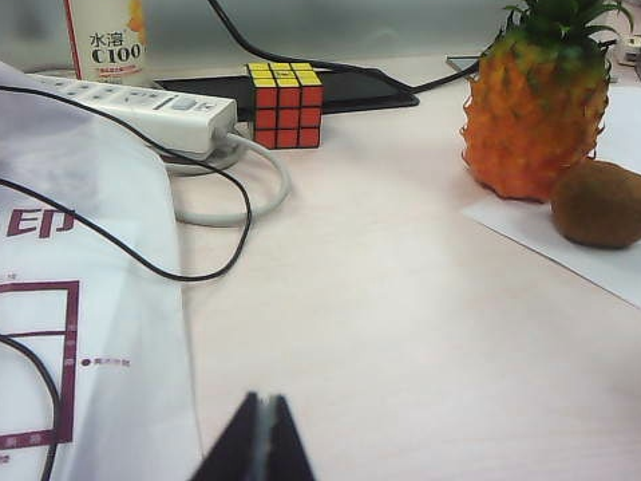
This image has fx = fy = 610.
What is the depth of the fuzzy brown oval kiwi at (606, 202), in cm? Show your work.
Physical span ≈ 5.7 cm
Edges: (592, 246), (619, 166)
Span in pixels = √((619 − 592)² + (246 − 166)²) = 84 px
Depth = focal length × physical span ÷ span in pixels = 610 × 5.7 ÷ 84 = 41.4 cm
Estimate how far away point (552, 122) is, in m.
0.424
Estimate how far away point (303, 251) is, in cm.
39.6
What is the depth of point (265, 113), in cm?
50.0
